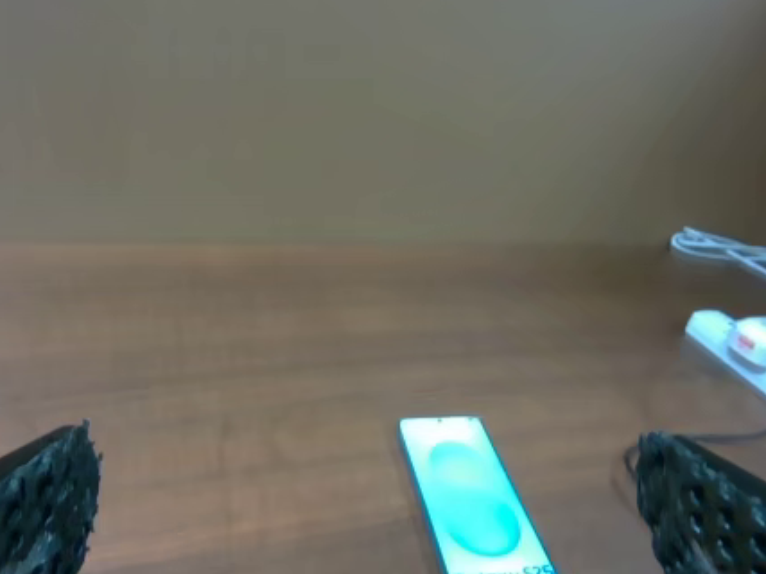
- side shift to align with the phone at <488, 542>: Right: 68mm.
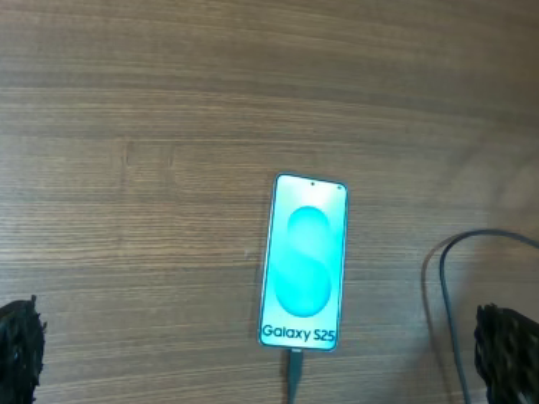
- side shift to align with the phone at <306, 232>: Right: 34mm.
